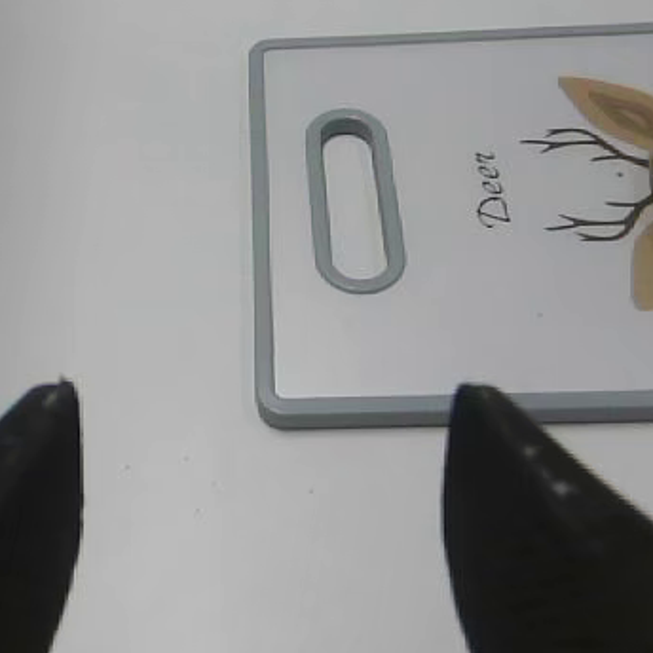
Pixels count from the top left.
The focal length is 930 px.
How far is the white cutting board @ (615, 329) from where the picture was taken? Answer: 391 mm, roughly.
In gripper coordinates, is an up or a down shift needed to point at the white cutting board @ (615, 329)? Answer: It's down.
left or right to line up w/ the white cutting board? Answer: Right, no doubt.
